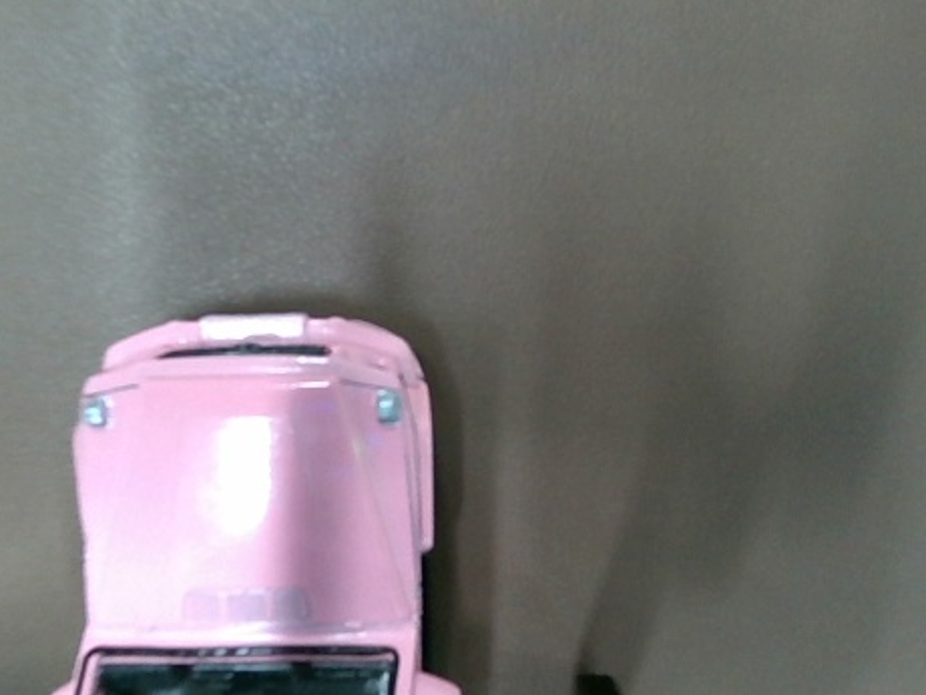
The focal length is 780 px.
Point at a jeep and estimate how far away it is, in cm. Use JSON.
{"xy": [252, 535], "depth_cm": 10.9}
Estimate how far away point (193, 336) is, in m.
0.123
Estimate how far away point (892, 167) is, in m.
0.123
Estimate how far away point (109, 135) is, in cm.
12.2
